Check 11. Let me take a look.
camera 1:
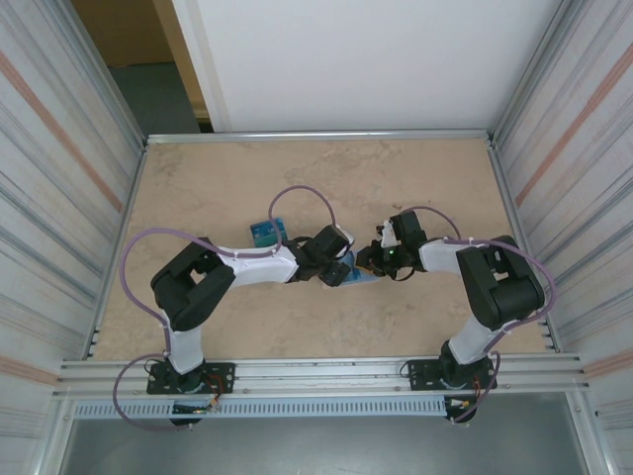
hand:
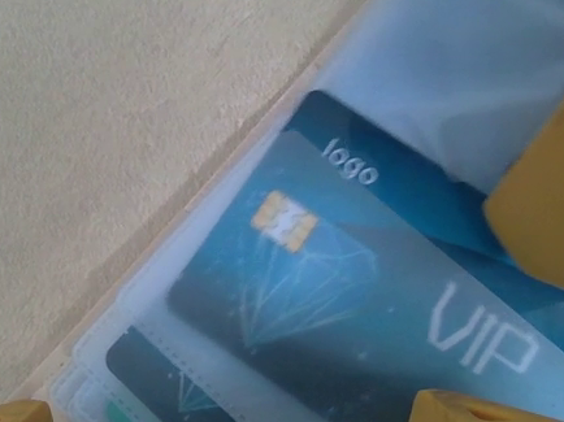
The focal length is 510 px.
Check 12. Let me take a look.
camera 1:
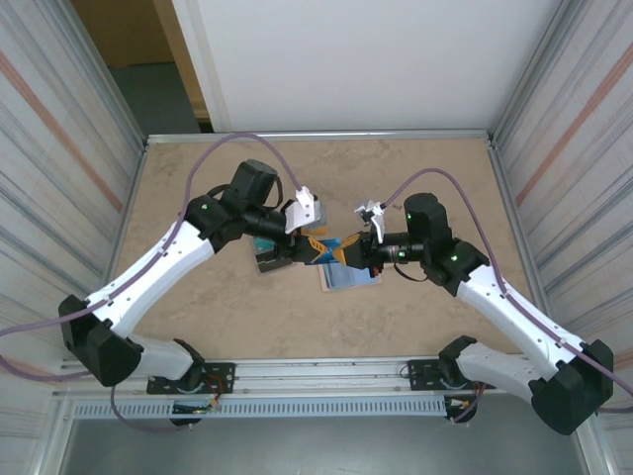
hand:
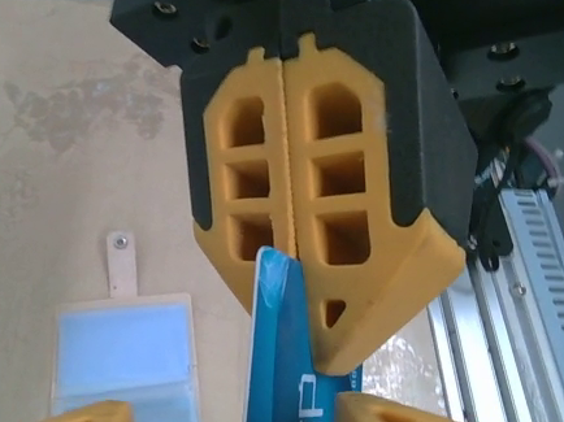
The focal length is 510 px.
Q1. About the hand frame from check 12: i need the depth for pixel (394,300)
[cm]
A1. About 9.9 centimetres

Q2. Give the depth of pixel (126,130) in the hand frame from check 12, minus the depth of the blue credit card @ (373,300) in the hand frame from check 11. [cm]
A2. 37.4 centimetres

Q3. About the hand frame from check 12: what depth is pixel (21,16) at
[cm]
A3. About 56.5 centimetres

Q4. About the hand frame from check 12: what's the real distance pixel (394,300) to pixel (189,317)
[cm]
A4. About 30.6 centimetres

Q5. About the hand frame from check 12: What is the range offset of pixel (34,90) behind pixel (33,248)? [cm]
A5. About 10.1 centimetres

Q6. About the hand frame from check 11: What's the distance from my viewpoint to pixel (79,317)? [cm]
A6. About 10.8 centimetres

